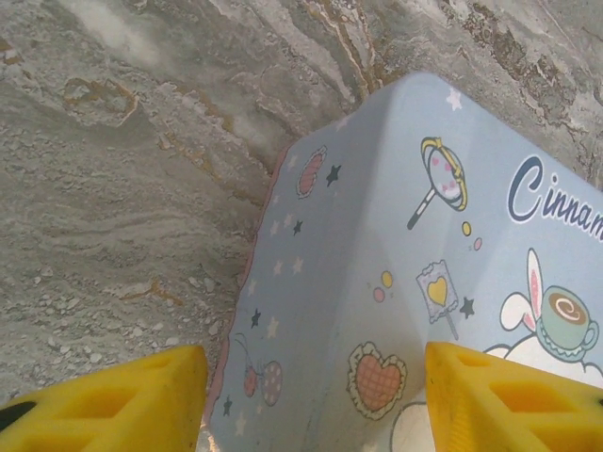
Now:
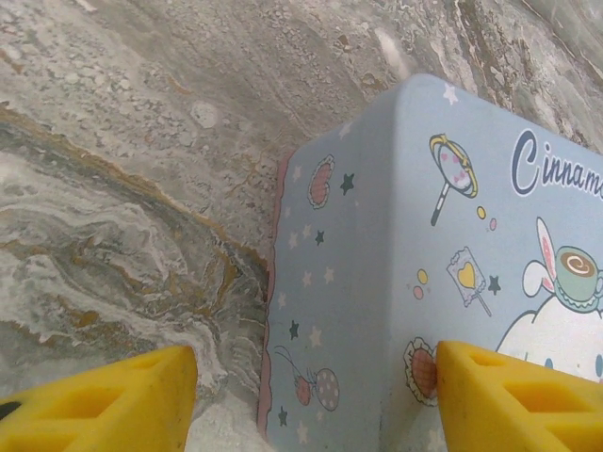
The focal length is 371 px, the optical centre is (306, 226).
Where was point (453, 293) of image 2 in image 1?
moved
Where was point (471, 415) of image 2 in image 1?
on the gripper
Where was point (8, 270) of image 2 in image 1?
out of view
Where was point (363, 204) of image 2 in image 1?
moved
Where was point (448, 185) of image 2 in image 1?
moved
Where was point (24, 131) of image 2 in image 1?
out of view
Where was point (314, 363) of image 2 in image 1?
moved
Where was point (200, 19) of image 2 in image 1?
out of view
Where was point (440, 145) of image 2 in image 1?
moved
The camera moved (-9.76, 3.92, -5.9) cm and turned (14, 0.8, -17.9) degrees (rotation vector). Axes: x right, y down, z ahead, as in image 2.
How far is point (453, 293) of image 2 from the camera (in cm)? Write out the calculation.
Match in image 1: it moved, so can't triangulate
Depth ≈ 9.8 cm
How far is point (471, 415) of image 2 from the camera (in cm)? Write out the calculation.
Match in image 1: it moves with the camera, so can't triangulate
Depth ≈ 7.1 cm
